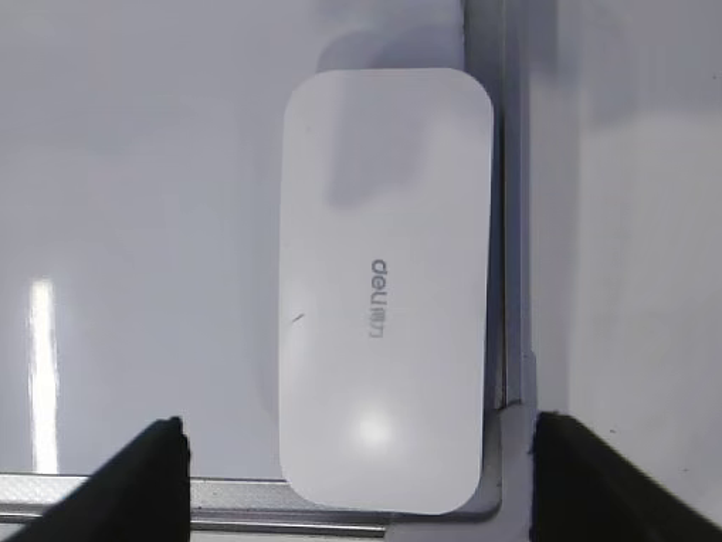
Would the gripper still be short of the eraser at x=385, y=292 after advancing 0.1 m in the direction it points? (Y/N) N
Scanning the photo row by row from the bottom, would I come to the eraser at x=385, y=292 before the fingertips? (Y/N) N
